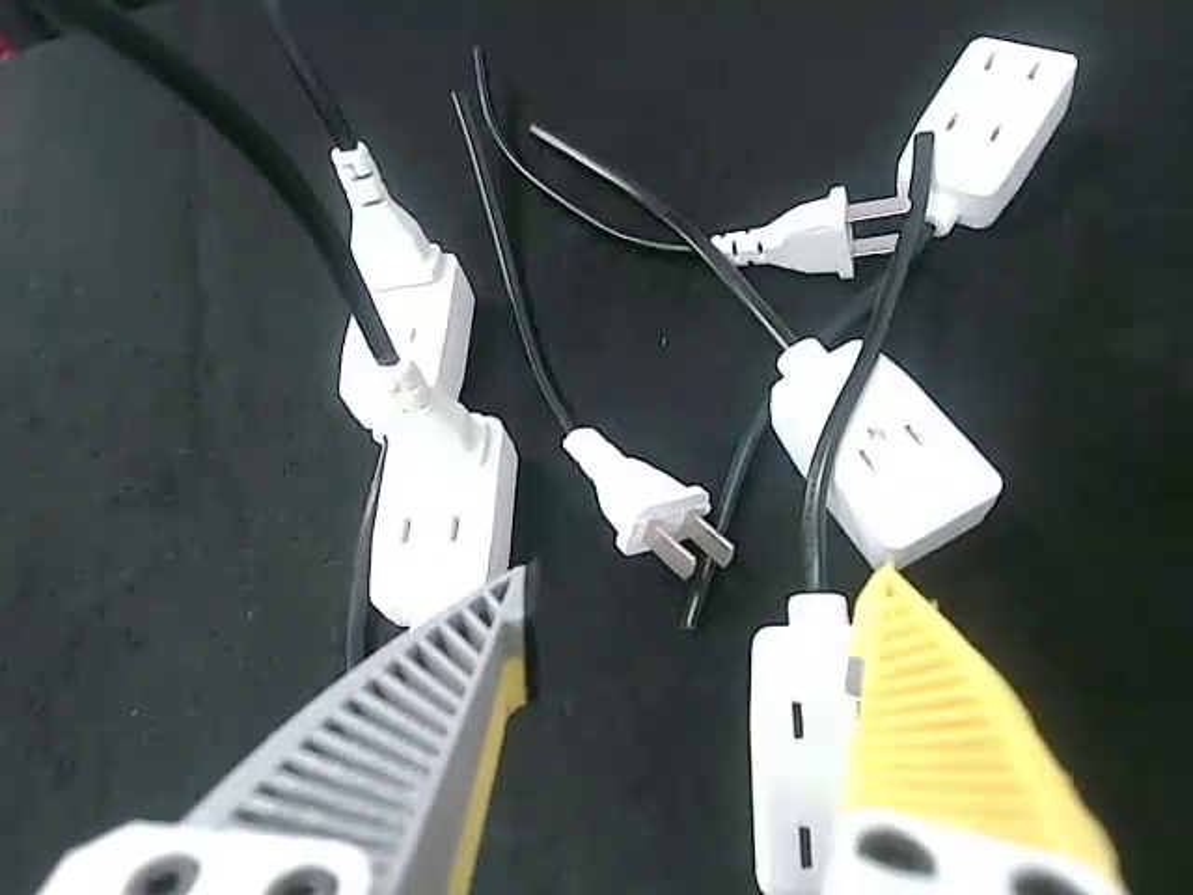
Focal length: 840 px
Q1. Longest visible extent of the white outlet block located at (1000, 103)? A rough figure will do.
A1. 5 cm.

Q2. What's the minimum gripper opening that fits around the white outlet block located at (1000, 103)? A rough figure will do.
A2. 3 cm.

